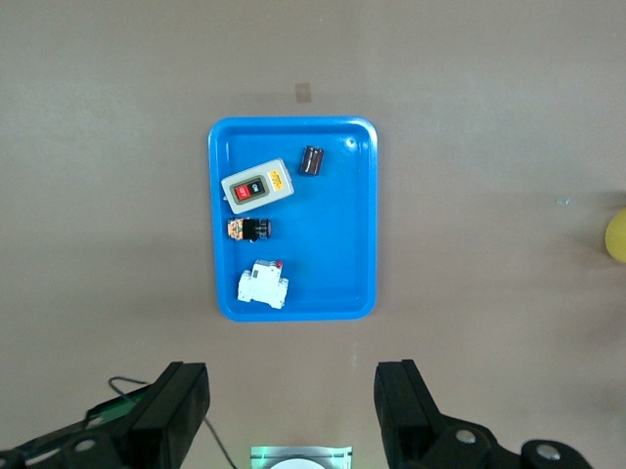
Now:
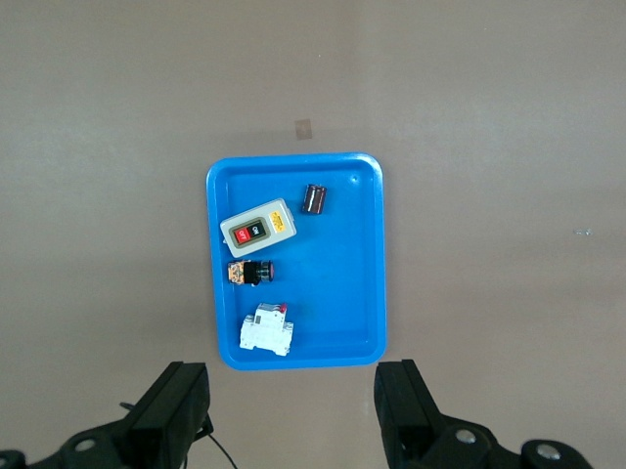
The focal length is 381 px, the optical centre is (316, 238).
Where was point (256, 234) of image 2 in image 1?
[256, 192]
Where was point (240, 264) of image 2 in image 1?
[239, 221]
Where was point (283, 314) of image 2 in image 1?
[279, 269]
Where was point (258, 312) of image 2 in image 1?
[256, 266]
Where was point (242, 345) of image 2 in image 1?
[239, 297]
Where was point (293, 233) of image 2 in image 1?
[291, 192]
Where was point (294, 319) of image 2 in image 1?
[289, 275]
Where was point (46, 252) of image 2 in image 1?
[51, 205]
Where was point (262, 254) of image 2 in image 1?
[260, 212]
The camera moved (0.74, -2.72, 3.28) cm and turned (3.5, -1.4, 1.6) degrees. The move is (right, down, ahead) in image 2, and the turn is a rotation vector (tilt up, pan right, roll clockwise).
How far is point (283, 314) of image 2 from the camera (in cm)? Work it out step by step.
In image 1: (279, 269)
Lens distortion: small
Corrected for the turn = (279, 269) rotated by (-3.5, 1.4, -1.6) degrees = (289, 293)
Shift in y = 293 - 314 = -21 px
Pixels from centre = 293 - 238 = 55 px
Depth = (focal length × move down - pixels from centre × move ahead) / shift = (381 × (-2.72) - 55 × 3.28) / (-21) = (-1036.32 - 180.4) / (-21) = -1216.72 / (-21) = 57.9 cm
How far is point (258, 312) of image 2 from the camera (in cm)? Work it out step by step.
In image 1: (256, 266)
Lens distortion: small
Corrected for the turn = (256, 266) rotated by (-3.5, 1.4, -1.6) degrees = (266, 291)
Shift in y = 291 - 312 = -21 px
Pixels from centre = 291 - 238 = 53 px
Depth = (focal length × move down - pixels from centre × move ahead) / shift = (381 × (-2.72) - 53 × 3.28) / (-21) = (-1036.32 - 173.84) / (-21) = -1210.16 / (-21) = 57.6 cm
